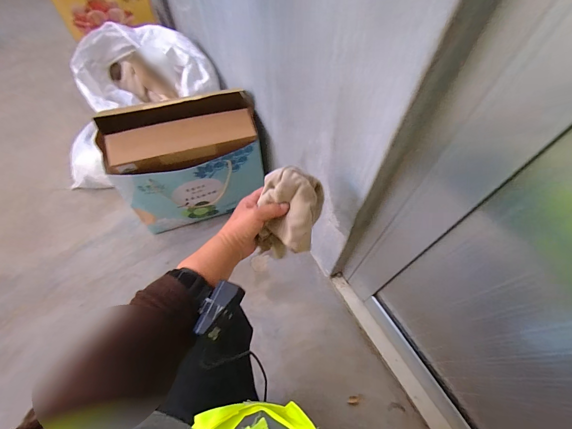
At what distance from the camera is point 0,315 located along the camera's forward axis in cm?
87.2

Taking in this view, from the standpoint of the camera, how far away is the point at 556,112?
0.235 metres

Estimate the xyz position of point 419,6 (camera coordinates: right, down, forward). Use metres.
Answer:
(0.118, -0.184, 0.247)

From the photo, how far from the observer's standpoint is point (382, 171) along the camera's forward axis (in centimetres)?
40.3

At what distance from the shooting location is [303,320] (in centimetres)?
80.9

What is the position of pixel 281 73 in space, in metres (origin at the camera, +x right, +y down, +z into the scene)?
(-0.009, -0.274, 0.542)

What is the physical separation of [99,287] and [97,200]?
354 millimetres

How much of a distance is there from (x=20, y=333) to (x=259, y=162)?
847mm

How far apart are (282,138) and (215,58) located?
0.454 m

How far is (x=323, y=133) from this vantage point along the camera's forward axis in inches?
19.39

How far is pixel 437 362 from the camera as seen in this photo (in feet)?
2.098

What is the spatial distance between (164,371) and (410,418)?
661 millimetres

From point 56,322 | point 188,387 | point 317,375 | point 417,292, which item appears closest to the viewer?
point 188,387

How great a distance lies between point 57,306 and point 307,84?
0.954m

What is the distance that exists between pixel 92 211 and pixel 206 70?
0.638 meters

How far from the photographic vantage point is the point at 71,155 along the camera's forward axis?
3.332 feet

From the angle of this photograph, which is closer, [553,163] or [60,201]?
[553,163]

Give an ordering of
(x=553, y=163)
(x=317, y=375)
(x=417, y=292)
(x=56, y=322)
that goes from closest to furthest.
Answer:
(x=553, y=163) → (x=417, y=292) → (x=317, y=375) → (x=56, y=322)

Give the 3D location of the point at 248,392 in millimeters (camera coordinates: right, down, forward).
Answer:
(-63, 300, 470)

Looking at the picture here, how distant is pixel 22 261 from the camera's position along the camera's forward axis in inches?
35.49

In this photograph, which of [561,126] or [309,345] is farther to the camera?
[309,345]

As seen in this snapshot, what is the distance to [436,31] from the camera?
242mm

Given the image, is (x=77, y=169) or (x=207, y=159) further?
(x=77, y=169)
